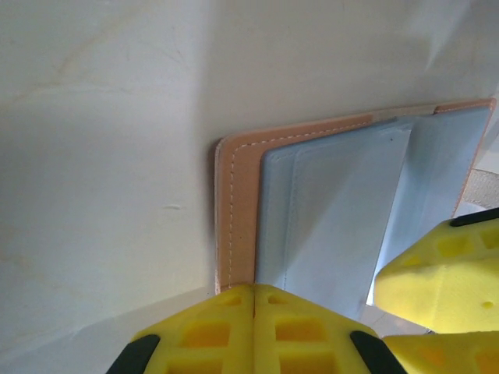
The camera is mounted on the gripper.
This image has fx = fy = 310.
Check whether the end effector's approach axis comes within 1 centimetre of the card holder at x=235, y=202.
No.
